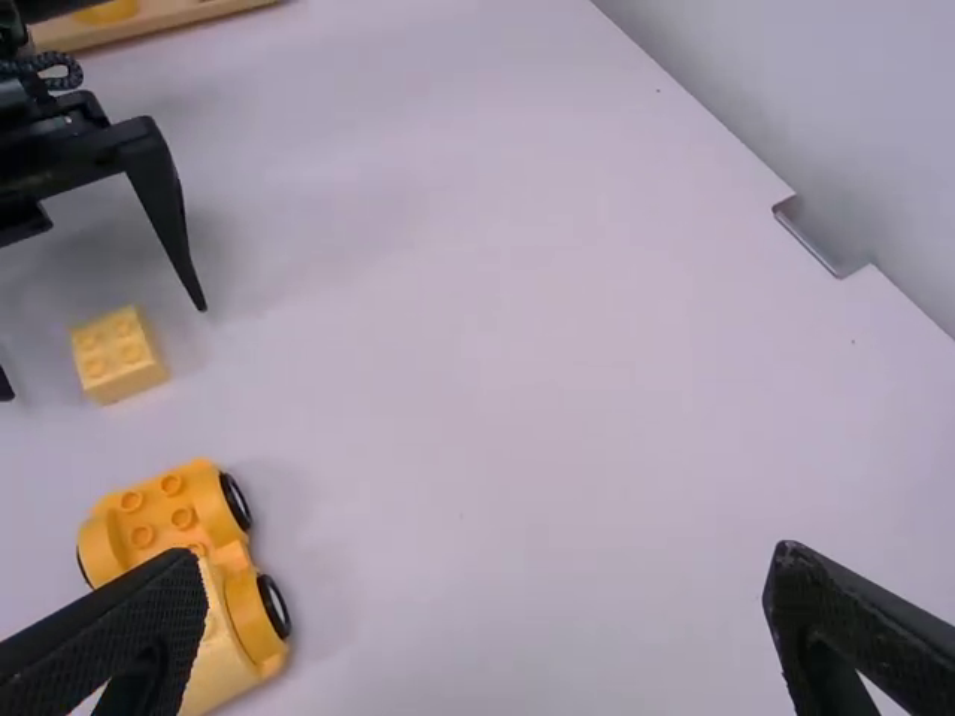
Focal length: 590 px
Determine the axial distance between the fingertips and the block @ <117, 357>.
0.178 m
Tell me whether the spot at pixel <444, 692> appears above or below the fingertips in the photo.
Below
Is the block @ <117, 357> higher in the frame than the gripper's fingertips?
Yes
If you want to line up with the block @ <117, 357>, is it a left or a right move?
Left
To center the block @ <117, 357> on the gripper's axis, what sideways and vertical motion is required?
Left: 0.173 m, then down: 0.044 m
